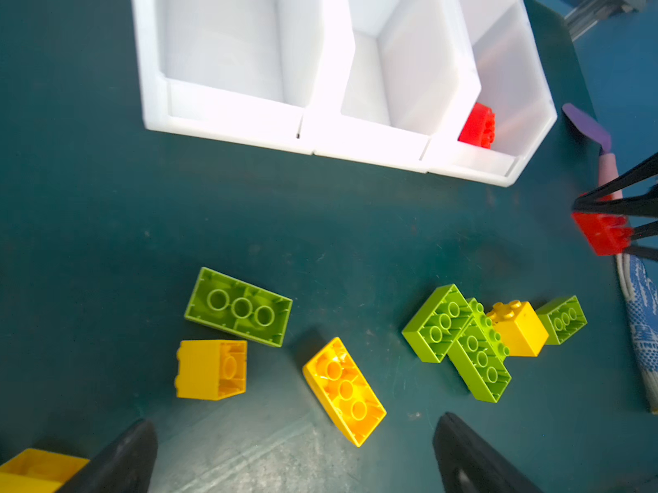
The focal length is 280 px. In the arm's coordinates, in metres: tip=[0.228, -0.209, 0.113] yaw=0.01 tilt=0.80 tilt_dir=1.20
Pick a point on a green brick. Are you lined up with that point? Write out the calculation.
Green brick: at (230, 305)
Going straight down, the gripper lands at: (237, 393)
Gap right in the picture ≈ -0.007 m
Gap up in the picture ≈ 0.052 m
Picture right, in the arm's axes = (cos(yaw), sin(yaw)) = (cos(0.01), sin(0.01)) = (1.000, 0.010)
Picture up, in the arm's axes = (-sin(yaw), cos(yaw)) = (-0.010, 1.000)
Move = gap right × picture right + gap up × picture up = -0.007 × (1.000, 0.010) + 0.052 × (-0.010, 1.000) = (-0.008, 0.052) m
Target = tip + move = (0.228, -0.209) + (-0.008, 0.052) = (0.220, -0.157) m
Distance to move = √((-0.008)² + 0.052²) = 0.053 m
Lined up (within 0.02 m)? 0.053 ≥ 0.02, so no
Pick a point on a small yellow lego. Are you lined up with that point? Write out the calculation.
Small yellow lego: at (515, 319)
Going straight down, the gripper lands at: (237, 393)
Gap right in the picture ≈ 0.255 m
Gap up in the picture ≈ 0.048 m
Picture right, in the arm's axes = (cos(yaw), sin(yaw)) = (cos(0.01), sin(0.01)) = (1.000, 0.010)
Picture up, in the arm's axes = (-sin(yaw), cos(yaw)) = (-0.010, 1.000)
Move = gap right × picture right + gap up × picture up = 0.255 × (1.000, 0.010) + 0.048 × (-0.010, 1.000) = (0.255, 0.051) m
Target = tip + move = (0.228, -0.209) + (0.255, 0.051) = (0.483, -0.158) m
Distance to move = √(0.255² + 0.051²) = 0.260 m
Lined up (within 0.02 m)? 0.260 ≥ 0.02, so no
